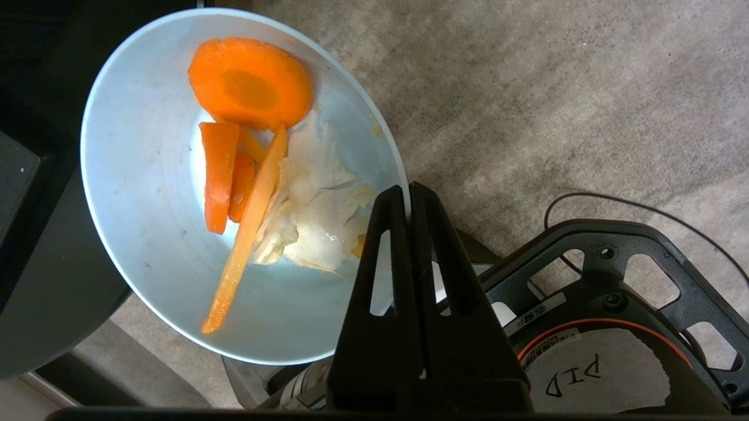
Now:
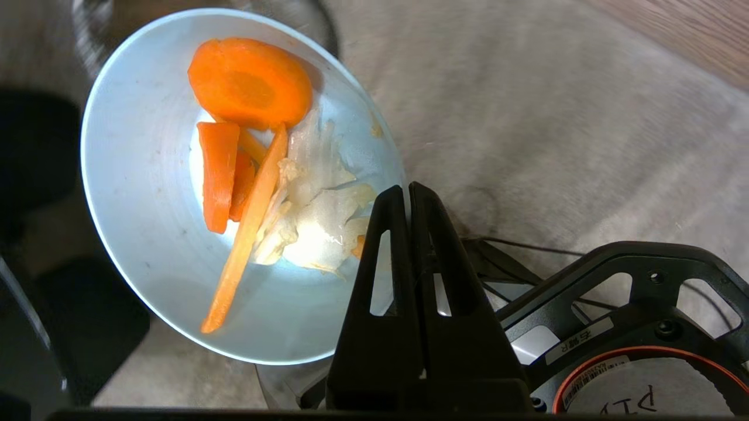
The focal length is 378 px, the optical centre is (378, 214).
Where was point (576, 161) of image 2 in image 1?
[663, 47]
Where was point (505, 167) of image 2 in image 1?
[584, 55]
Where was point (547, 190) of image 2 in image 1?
[627, 82]
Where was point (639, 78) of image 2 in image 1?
out of view
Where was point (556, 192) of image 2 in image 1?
[636, 85]
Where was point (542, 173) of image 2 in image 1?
[623, 62]
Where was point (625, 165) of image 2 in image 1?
[716, 52]
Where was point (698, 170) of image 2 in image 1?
out of view
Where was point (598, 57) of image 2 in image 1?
out of view
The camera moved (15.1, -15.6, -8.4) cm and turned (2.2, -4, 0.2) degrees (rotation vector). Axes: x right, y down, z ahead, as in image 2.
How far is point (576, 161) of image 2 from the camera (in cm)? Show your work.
Same point in image 1: (663, 47)
Lens distortion: small
Corrected for the turn = (663, 47) rotated by (-2.2, 4, -0.2) degrees = (701, 54)
Shift in x = 701 - 576 = 125 px
Pixels from centre = 701 - 378 = 323 px
Depth = (focal length × move right - pixels from centre × move ahead) / shift = (378 × 15.1 - 323 × (-8.4)) / 125 = (5707.8 - (-2713.2)) / 125 = 8421 / 125 = 67.4 cm
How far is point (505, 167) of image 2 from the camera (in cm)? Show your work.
Same point in image 1: (584, 55)
Lens distortion: small
Corrected for the turn = (584, 55) rotated by (-2.2, 4, -0.2) degrees = (615, 65)
Shift in x = 615 - 505 = 110 px
Pixels from centre = 615 - 378 = 237 px
Depth = (focal length × move right - pixels from centre × move ahead) / shift = (378 × 15.1 - 237 × (-8.4)) / 110 = (5707.8 - (-1990.8)) / 110 = 7698.6 / 110 = 70.0 cm
